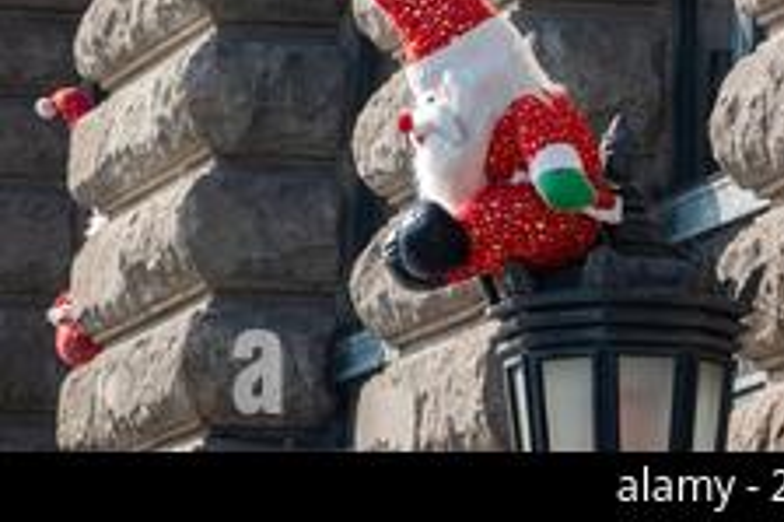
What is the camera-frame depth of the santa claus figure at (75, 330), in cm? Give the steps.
Edge pixels: (55, 298), (88, 362)
Physical span parallel to the image plane ≈ 22.9 cm
Apparent span = √((88 − 55)² + (362 − 298)²) = 72 px
Focal length ≈ 6030 px
Distance from the camera = focal length × physical span ÷ apparent span = 6030 × 22.9 ÷ 72 = 1917.9 cm
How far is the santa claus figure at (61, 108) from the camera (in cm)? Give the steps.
Edge pixels: (40, 118), (93, 92)
Physical span parallel to the image plane ≈ 18.5 cm
Apparent span = √((93 − 40)² + (118 − 92)²) = 59 px
Distance from the camera = focal length × physical span ÷ apparent span = 6030 × 18.5 ÷ 59 = 1890.8 cm
